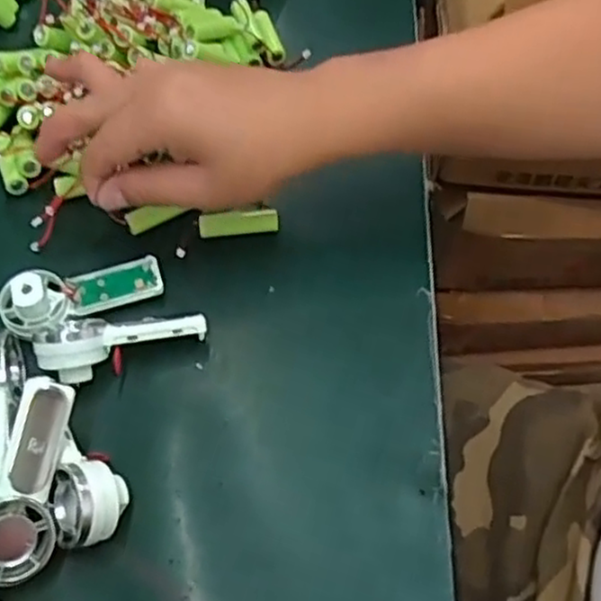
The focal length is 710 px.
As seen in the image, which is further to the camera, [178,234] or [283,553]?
[178,234]

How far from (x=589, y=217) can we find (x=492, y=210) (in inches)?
3.41

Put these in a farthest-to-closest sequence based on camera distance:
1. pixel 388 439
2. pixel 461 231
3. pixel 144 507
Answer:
pixel 461 231, pixel 388 439, pixel 144 507

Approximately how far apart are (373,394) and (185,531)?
5.09 inches

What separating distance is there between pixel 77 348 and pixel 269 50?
0.886 feet

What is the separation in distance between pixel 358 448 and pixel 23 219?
0.254 m

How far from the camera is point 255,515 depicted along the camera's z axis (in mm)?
369

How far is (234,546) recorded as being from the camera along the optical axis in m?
0.359

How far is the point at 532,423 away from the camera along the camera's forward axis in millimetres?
504

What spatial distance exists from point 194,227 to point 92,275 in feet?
0.231

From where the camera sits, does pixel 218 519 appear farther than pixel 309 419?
No

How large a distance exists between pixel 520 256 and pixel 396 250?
28.6cm

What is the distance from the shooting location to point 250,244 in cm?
45.1

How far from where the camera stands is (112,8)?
484mm

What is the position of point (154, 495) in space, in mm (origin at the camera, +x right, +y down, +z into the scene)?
(-75, 100, 365)

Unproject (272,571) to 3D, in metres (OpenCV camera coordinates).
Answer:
(-0.014, 0.135, 0.356)

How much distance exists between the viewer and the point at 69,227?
0.449 metres

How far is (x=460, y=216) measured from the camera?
0.663 metres

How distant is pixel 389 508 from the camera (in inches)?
14.73

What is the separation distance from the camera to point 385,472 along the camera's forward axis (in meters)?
0.386

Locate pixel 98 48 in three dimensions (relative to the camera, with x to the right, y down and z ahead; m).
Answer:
(-0.135, -0.169, 0.467)

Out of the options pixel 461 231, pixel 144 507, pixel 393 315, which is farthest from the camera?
pixel 461 231

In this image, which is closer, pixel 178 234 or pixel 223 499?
pixel 223 499
